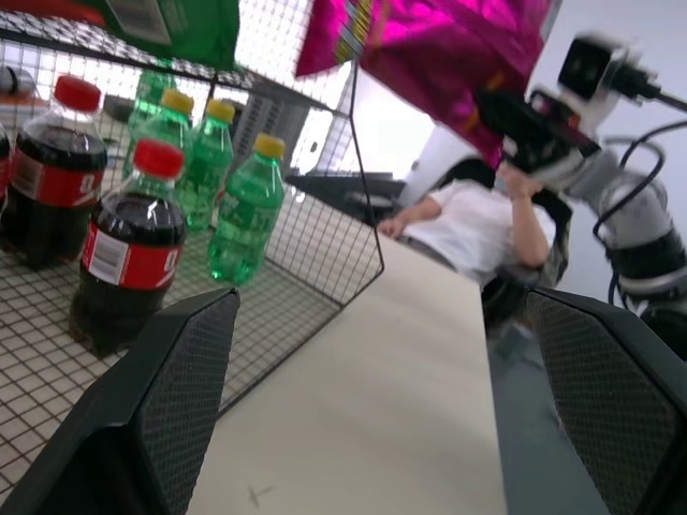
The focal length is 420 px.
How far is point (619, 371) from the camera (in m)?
0.069
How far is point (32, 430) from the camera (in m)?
0.236
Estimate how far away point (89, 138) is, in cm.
30.7
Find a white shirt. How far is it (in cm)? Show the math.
Pixel: (470, 233)
Edge pixels: (438, 203), (517, 257)
Span in the image = sqrt((517 - 438)^2 + (257 - 203)^2) = 96 px
Real span: about 33.3 cm
Distance from the camera = focal length * real span / span in the image = 420 * 33.3 / 96 = 145.7 cm
